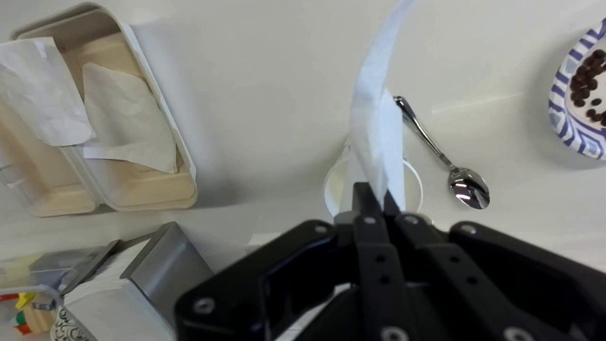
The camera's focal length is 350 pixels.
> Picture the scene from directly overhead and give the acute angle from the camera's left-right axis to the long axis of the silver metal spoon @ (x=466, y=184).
40°.
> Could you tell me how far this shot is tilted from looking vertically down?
31°.
